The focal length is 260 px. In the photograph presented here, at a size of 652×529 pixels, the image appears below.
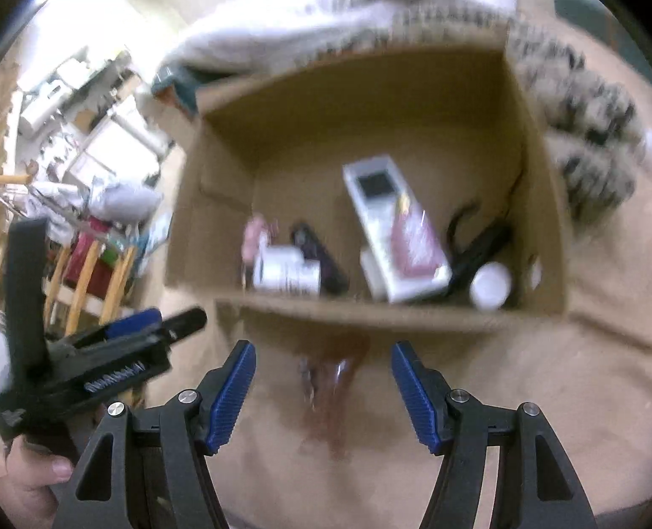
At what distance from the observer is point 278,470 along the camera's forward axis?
174 millimetres

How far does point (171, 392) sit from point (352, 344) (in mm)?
242

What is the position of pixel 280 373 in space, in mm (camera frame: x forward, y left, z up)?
(216, 41, -97)

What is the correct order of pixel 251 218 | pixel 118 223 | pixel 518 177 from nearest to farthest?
pixel 518 177
pixel 251 218
pixel 118 223

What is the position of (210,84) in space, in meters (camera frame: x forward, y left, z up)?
(0.461, 0.269, 0.429)

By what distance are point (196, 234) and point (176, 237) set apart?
0.025 metres

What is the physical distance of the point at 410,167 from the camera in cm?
22.2

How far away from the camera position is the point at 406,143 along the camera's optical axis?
227 mm

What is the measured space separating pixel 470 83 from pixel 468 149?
6.7cm

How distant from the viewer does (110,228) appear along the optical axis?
143.9 centimetres

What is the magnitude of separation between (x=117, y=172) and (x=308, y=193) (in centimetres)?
256.7

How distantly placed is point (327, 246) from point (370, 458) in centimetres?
19.0

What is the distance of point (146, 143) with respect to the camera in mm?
2011

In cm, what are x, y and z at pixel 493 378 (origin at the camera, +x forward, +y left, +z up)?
(14.8, -12.3, -8.2)

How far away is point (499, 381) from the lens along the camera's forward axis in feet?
0.474

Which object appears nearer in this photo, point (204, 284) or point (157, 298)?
point (204, 284)

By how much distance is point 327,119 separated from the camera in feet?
0.764

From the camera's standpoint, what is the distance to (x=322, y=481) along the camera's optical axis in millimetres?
157

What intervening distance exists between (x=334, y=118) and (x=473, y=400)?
254 millimetres

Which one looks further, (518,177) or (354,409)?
(354,409)

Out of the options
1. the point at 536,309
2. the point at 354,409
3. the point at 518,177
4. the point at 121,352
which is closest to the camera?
the point at 121,352

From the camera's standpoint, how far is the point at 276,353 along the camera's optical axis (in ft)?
0.743

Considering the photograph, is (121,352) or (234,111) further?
(234,111)
